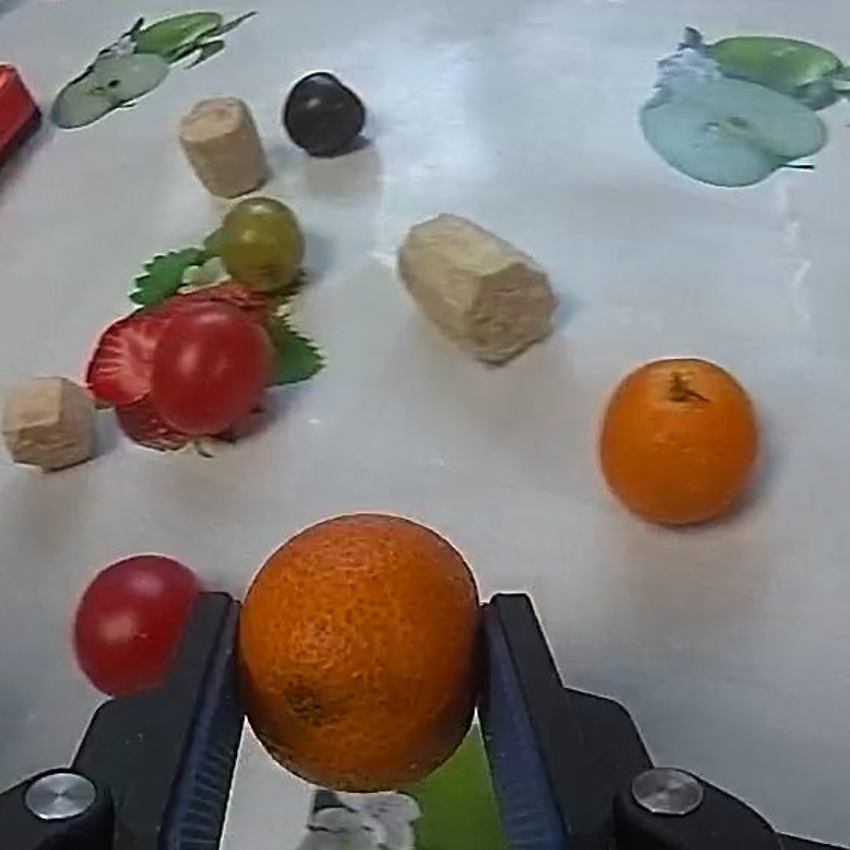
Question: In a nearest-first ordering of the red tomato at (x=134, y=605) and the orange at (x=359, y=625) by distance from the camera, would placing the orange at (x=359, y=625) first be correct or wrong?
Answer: correct

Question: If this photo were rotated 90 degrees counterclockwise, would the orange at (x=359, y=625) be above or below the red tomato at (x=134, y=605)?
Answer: above

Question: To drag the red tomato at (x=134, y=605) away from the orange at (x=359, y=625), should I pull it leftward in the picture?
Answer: yes

